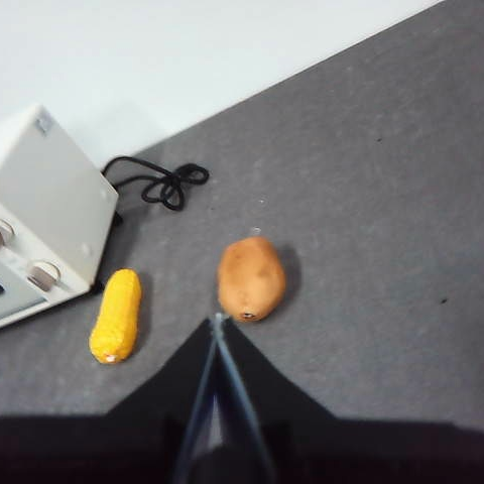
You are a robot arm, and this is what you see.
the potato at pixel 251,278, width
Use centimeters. 6.4 cm.
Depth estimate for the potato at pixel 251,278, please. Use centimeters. 40.7 cm.
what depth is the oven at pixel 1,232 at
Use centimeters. 49.8 cm.
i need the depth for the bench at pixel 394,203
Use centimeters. 45.4 cm.
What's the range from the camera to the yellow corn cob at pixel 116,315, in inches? 19.2 in.
